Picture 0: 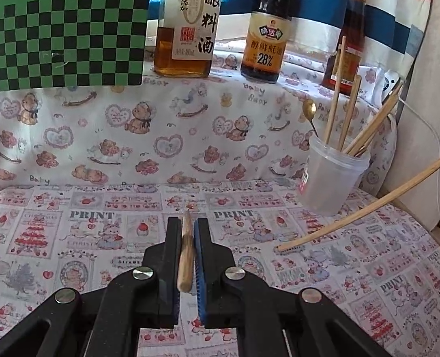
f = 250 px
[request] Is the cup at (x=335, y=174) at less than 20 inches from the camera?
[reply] yes
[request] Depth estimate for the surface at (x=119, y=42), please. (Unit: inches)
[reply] Approximately 7.7 inches.
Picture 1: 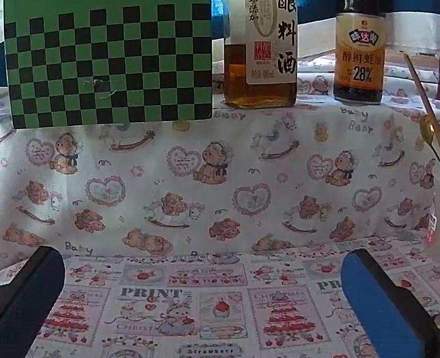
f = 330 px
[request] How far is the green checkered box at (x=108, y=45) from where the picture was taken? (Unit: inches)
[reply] Around 8.9 inches.
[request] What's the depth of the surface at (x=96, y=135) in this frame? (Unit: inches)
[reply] About 10.7 inches from the camera.
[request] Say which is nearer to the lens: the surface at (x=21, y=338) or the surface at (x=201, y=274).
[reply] The surface at (x=21, y=338), it seems.
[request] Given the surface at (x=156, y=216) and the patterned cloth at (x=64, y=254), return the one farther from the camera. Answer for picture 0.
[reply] the surface at (x=156, y=216)
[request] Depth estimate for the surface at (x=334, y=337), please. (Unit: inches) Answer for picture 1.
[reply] The surface at (x=334, y=337) sits about 8.7 inches away.
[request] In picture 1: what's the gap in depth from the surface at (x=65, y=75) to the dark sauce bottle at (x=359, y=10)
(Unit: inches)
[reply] My estimate is 2.7 inches.
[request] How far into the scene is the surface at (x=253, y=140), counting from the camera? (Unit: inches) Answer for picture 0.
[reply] Close to 13.7 inches.
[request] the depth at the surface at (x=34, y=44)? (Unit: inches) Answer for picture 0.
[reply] Its depth is about 6.3 inches.
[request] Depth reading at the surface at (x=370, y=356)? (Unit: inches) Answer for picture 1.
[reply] 7.8 inches.
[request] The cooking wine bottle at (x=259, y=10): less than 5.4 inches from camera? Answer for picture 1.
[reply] no
